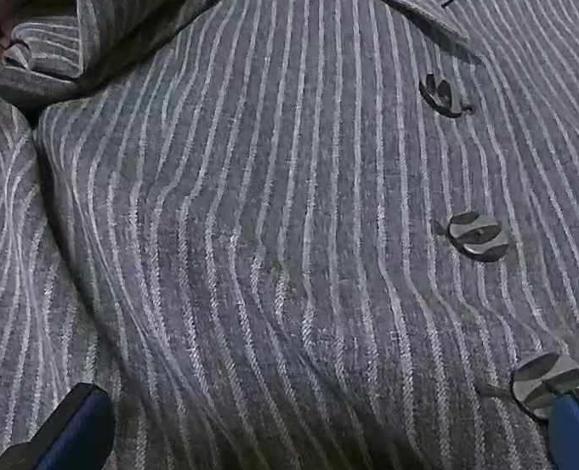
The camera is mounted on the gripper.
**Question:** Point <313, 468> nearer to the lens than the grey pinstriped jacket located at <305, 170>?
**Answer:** yes

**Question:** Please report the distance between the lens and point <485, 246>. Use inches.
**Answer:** 6.4 inches

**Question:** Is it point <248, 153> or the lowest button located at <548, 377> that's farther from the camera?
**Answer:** point <248, 153>

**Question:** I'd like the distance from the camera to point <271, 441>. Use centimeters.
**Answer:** 11.9 centimeters

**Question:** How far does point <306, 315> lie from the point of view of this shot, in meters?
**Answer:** 0.131 meters

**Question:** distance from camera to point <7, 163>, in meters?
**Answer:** 0.168 meters

